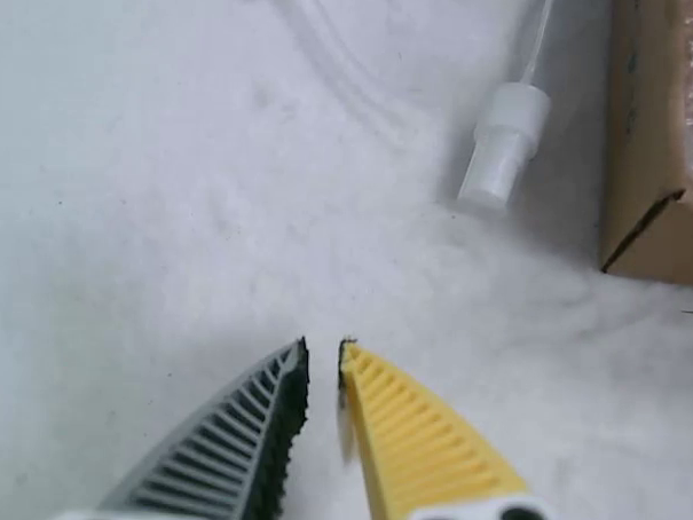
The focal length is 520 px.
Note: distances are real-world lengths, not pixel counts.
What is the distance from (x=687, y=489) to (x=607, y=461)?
21 mm

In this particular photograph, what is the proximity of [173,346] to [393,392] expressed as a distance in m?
0.100

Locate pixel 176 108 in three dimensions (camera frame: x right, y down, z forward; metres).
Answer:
(-0.071, -0.064, 0.216)

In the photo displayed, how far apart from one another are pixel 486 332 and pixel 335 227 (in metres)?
0.064

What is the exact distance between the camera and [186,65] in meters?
0.223

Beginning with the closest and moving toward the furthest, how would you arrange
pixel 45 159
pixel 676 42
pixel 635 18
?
pixel 676 42
pixel 635 18
pixel 45 159

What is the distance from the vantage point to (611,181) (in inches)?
6.39

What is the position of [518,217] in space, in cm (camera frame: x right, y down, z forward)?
(5.9, -1.5, 17.6)

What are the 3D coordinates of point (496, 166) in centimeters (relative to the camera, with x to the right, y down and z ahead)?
(4.7, -2.9, 16.2)

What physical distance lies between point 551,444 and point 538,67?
0.134 metres

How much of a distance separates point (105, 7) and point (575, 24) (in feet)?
0.687

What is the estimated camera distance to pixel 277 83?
212 millimetres

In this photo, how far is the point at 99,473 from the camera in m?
0.168

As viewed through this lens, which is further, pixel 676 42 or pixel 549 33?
pixel 549 33

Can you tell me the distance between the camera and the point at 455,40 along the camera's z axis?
0.205 m

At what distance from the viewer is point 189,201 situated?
20.0 centimetres

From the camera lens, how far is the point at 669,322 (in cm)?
15.5

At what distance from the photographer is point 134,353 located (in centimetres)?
18.2

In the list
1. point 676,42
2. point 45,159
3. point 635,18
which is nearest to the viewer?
point 676,42

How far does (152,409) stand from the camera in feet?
0.569

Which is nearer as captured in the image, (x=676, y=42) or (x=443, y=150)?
(x=676, y=42)

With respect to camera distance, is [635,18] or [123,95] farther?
[123,95]
